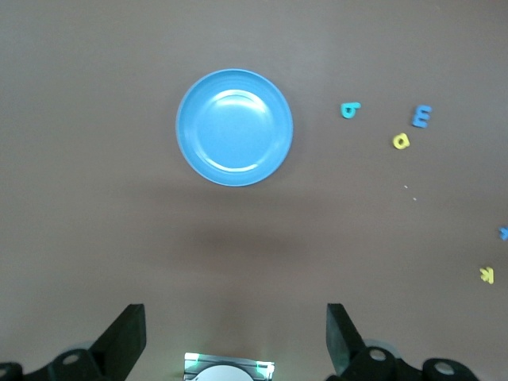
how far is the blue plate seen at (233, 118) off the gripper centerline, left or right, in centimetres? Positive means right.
-3.0
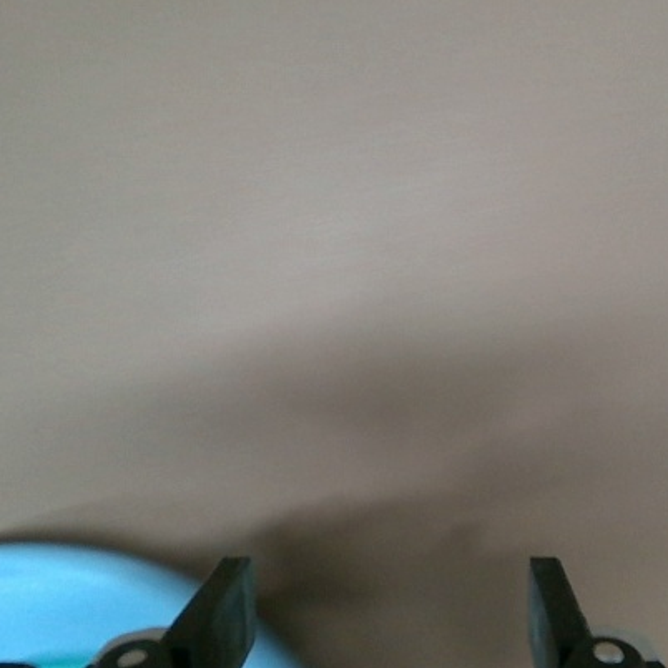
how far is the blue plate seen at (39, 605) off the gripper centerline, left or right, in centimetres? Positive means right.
-11.0
